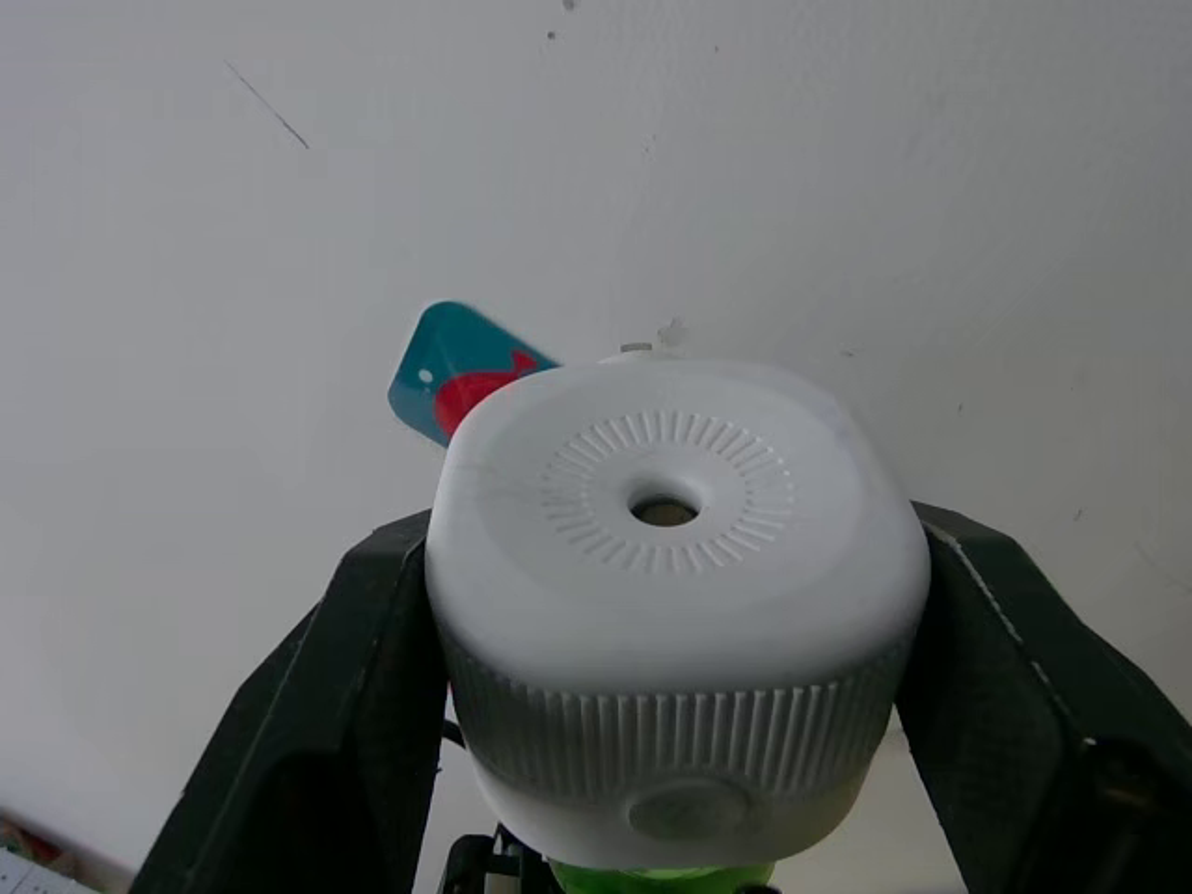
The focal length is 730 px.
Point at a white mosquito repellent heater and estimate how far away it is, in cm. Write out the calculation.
Pixel: (677, 554)
Edges: (434, 613), (919, 613)
Apparent span = 919 − 434 = 485 px
True span ≈ 4.9 cm
Distance from the camera = focal length × true span / apparent span = 730 × 4.9 / 485 = 7.4 cm
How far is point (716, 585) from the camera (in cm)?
7.2
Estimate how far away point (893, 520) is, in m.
0.077
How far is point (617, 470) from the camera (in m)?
0.088
